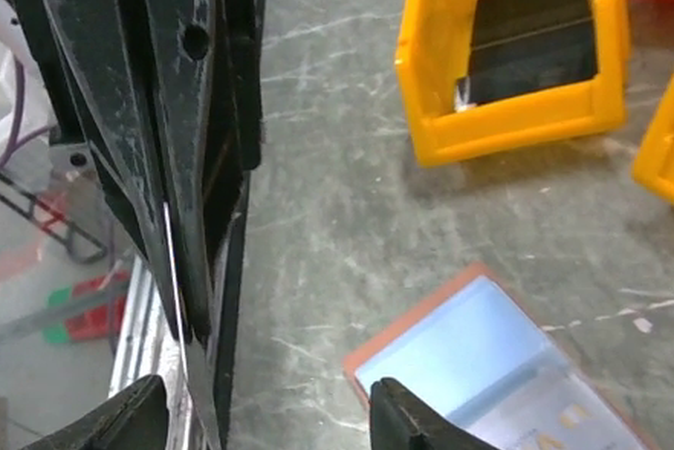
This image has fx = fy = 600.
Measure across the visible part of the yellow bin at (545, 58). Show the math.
Real size ≈ 12.6 cm
Opposite edges: (396, 58), (627, 58)
Size in the image = 627 - 396 = 231 px
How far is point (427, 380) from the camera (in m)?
0.333
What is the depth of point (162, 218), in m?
0.166
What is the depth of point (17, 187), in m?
0.790
